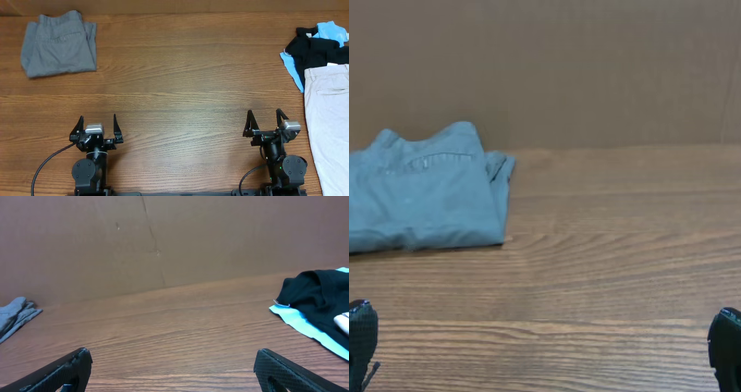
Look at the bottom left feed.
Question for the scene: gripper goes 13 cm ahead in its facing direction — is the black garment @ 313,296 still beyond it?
Yes.
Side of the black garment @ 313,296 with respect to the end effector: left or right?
Right.
